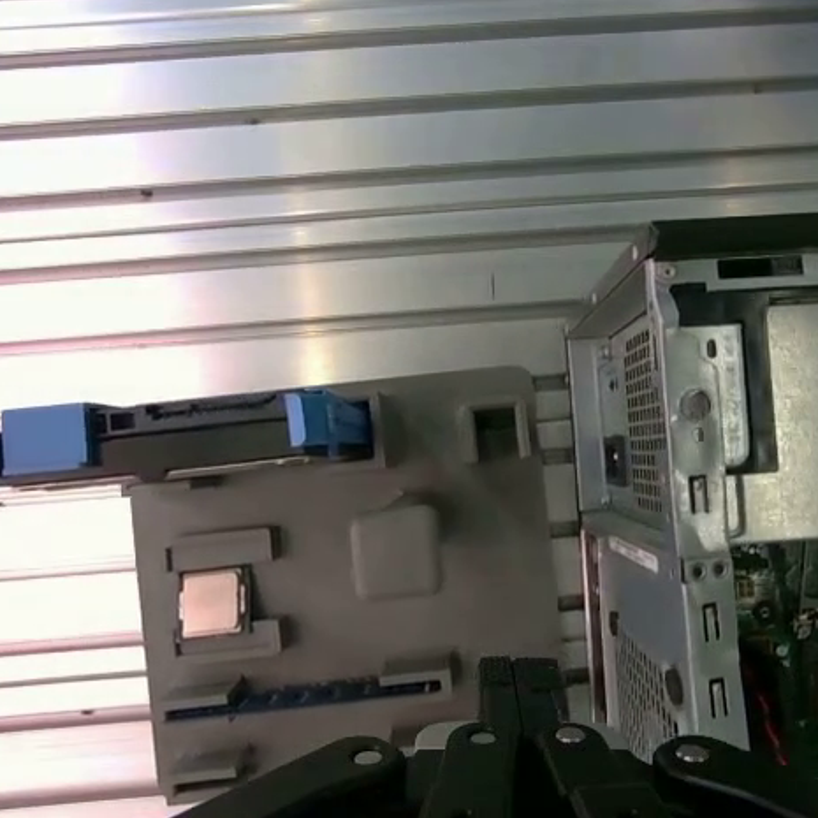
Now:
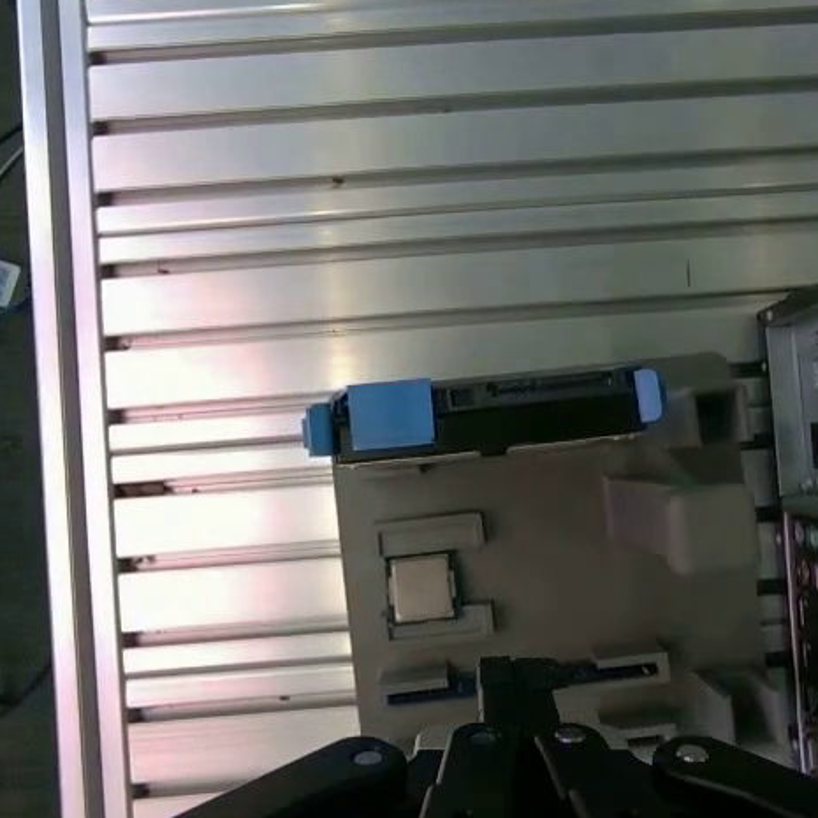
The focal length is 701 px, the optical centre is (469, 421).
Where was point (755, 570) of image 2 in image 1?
[554, 586]
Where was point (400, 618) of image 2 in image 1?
[187, 633]
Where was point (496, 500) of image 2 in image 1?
[292, 514]
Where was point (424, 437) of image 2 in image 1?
[73, 461]
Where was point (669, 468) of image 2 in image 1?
[468, 483]
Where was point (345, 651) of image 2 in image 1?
[142, 666]
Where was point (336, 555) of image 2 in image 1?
[134, 569]
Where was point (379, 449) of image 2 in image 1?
[32, 473]
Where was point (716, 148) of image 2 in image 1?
[525, 158]
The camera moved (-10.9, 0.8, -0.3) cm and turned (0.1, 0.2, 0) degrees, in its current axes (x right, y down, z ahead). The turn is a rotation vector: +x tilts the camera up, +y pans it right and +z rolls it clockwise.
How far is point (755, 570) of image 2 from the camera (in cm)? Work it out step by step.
Same point in image 1: (554, 586)
Lens distortion: small
Corrected for the turn = (554, 586) rotated by (-0.1, -0.2, 0) degrees = (552, 587)
Disparity in x = 552 - 755 = -203 px
Pixels from centre = 552 - 469 = 83 px
Depth = (focal length · move right - pixels from centre · move ahead) / disparity = (701 · (-10.9) - 83 · (-0.3)) / (-203) = (-7640.9 - (-24.9)) / (-203) = -7616 / (-203) = 37.5 cm
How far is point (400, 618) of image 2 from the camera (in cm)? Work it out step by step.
Same point in image 1: (187, 633)
Lens distortion: small
Corrected for the turn = (187, 633) rotated by (-0.1, -0.2, 0) degrees = (184, 635)
Disparity in x = 184 - 400 = -216 px
Pixels from centre = 184 - 469 = -285 px
Depth = (focal length · move right - pixels from centre · move ahead) / disparity = (701 · (-10.9) - (-285) · (-0.3)) / (-216) = (-7640.9 - 85.5) / (-216) = -7726.4 / (-216) = 35.8 cm
